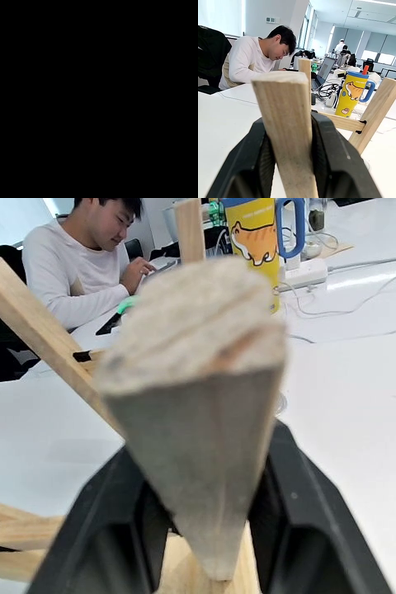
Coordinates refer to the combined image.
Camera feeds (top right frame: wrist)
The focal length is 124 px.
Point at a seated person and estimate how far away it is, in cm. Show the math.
Pixel: (252, 57)
Edges: (224, 66), (295, 45)
Span in pixels = √((295 − 224)² + (66 − 45)²) = 74 px
Physical span ≈ 54.4 cm
Distance = focal length × physical span ÷ span in pixels = 124 × 54.4 ÷ 74 = 91.2 cm
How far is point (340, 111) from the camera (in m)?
0.526
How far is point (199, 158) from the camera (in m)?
0.265
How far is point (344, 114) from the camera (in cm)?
52.6
